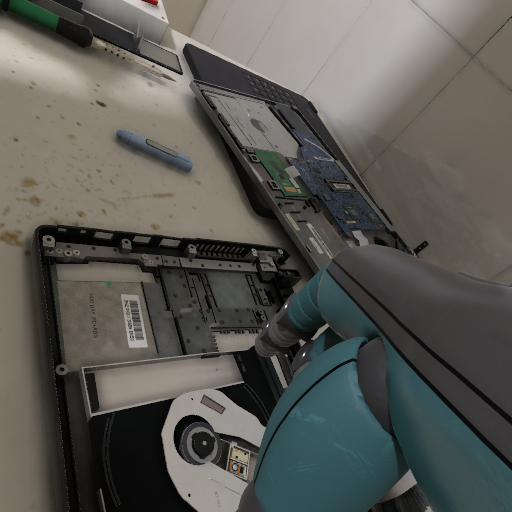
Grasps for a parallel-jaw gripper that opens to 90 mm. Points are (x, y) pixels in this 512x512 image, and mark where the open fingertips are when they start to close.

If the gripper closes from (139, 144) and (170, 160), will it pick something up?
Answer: No

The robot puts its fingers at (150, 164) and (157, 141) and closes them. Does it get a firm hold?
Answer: Yes

